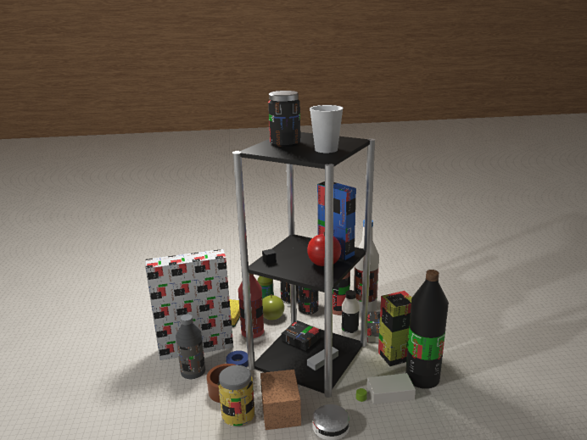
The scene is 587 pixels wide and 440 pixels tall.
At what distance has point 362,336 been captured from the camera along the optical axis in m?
1.455

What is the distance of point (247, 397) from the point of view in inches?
46.24

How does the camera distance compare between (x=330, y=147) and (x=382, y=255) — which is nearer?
(x=330, y=147)

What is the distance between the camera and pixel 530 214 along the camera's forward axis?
2348 millimetres

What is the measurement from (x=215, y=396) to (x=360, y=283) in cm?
56.6

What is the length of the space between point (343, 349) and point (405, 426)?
30.6 cm

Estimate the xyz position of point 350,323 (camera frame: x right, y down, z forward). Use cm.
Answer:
(16.6, 30.0, 149.0)

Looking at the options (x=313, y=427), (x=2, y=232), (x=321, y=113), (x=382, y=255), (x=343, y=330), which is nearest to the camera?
(x=321, y=113)

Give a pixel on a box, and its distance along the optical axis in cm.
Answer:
[390, 388], 125.7 cm

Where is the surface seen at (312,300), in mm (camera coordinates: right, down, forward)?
(60, 251, 1606)

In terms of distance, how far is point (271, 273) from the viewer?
49.21 inches

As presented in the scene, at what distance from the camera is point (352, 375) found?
135.2 cm

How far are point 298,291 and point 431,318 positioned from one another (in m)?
0.507

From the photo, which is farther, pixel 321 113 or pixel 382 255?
pixel 382 255

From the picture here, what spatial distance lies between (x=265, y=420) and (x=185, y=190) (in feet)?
5.826

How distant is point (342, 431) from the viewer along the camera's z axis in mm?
1146

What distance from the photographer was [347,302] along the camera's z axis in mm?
1477

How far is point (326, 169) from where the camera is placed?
3.464 feet
